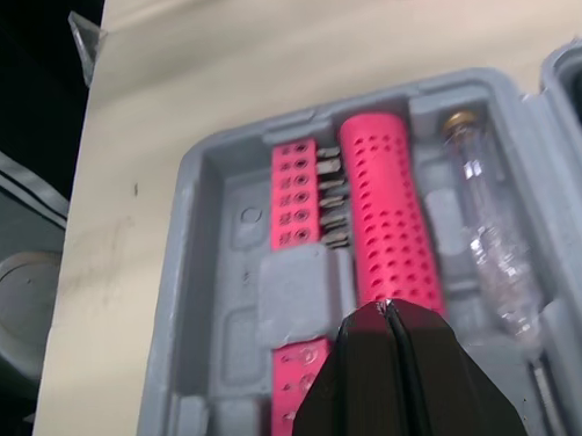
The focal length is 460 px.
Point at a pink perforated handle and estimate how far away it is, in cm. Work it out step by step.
Location: (397, 266)
Opposite edges: (353, 221), (420, 211)
Span in the image = sqrt((420 - 353)^2 + (221 - 211)^2) = 68 px
True span ≈ 2.0 cm
Distance from the camera = focal length * true span / span in the image = 460 * 2.0 / 68 = 13.5 cm
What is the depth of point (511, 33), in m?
0.191
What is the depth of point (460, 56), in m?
0.192
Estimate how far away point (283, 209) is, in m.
0.149
